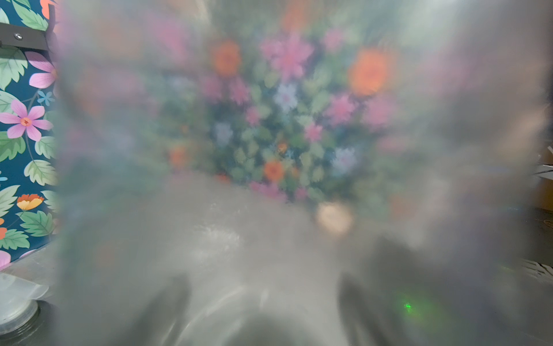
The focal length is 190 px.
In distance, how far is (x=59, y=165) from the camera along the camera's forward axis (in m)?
0.483

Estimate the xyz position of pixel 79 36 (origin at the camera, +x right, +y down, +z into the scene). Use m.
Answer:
(-0.431, -0.297, 0.442)

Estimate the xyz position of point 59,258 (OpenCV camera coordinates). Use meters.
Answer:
(-0.476, 0.180, 0.440)

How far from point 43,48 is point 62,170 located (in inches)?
10.37

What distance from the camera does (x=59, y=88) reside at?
1.450ft

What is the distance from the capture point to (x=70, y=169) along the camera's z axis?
1.658ft

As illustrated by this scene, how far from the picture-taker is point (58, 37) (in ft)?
1.350

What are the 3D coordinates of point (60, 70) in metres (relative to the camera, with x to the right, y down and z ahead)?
(-0.466, -0.220, 0.432)

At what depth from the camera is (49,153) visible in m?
0.459

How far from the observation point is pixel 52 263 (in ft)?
1.401

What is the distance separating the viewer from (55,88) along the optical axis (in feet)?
1.427

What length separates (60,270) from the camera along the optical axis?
0.418 m

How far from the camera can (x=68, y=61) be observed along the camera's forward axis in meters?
0.438

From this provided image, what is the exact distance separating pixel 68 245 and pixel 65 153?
21.4 cm
